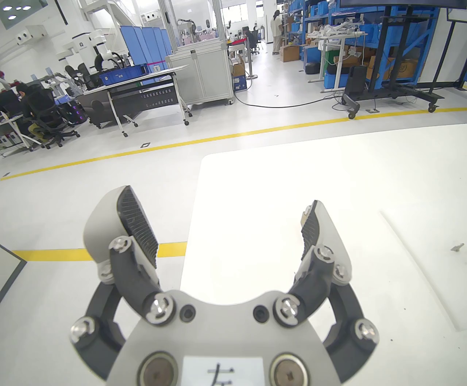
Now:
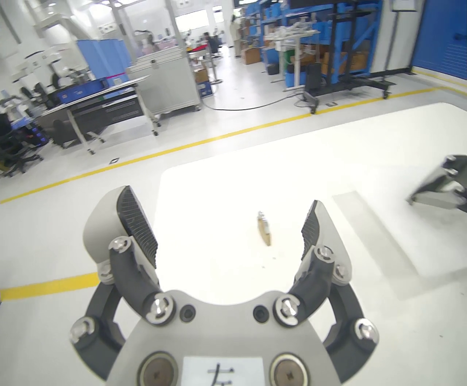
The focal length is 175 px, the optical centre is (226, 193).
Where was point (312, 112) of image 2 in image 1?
[350, 116]
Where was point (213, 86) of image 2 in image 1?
[248, 81]
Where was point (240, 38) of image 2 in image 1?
[280, 34]
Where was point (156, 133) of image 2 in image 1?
[187, 123]
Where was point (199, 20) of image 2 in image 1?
[240, 14]
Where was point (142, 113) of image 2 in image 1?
[176, 102]
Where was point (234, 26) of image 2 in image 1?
[275, 22]
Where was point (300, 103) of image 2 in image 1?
[338, 106]
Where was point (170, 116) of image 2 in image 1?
[202, 107]
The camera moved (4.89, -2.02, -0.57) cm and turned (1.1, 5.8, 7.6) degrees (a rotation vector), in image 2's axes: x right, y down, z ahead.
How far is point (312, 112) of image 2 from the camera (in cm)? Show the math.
Match in image 1: (350, 116)
Lens distortion: too large to triangulate
Estimated depth ≈ 204.6 cm
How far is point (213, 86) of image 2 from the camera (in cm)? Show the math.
Match in image 1: (248, 81)
Lens distortion: small
Corrected for the turn = (248, 81) rotated by (-1.1, -5.8, -7.6) degrees = (216, 85)
Parallax in x = 216 − 213 = 3 px, too small to triangulate
Estimated depth ≈ 400.2 cm
